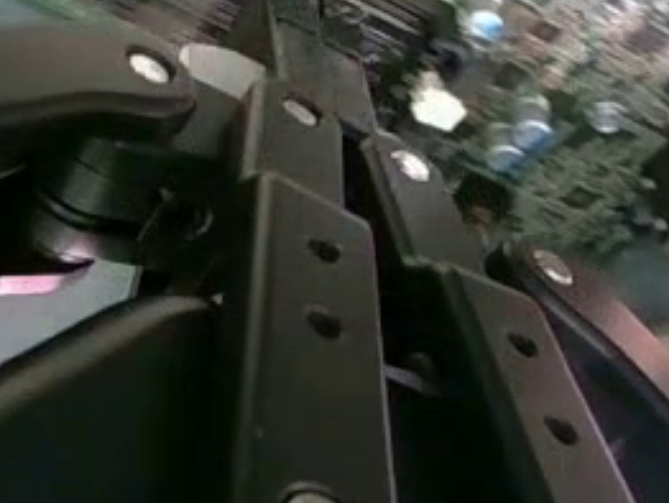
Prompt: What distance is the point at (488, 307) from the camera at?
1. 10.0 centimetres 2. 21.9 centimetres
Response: 1

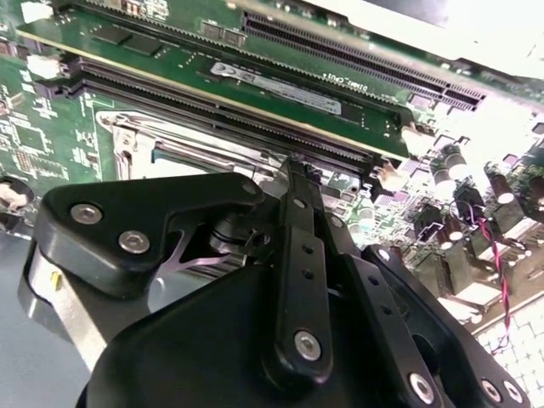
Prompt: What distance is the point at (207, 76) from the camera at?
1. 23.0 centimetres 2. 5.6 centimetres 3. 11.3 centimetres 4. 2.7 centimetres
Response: 3

